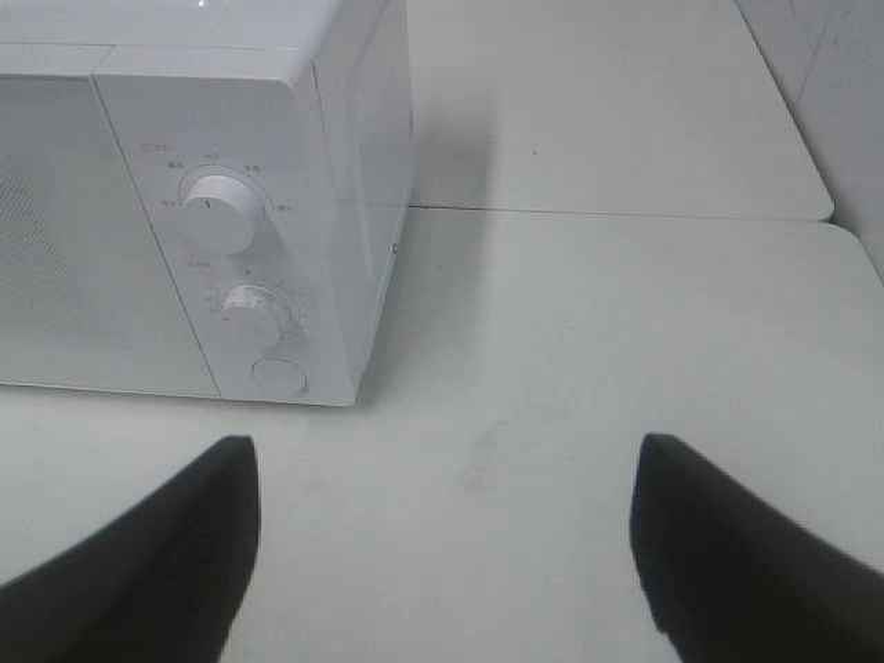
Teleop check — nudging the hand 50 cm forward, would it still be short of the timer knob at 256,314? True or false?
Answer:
false
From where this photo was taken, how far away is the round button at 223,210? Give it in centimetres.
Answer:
33.4
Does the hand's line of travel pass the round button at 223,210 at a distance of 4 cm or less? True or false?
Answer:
false
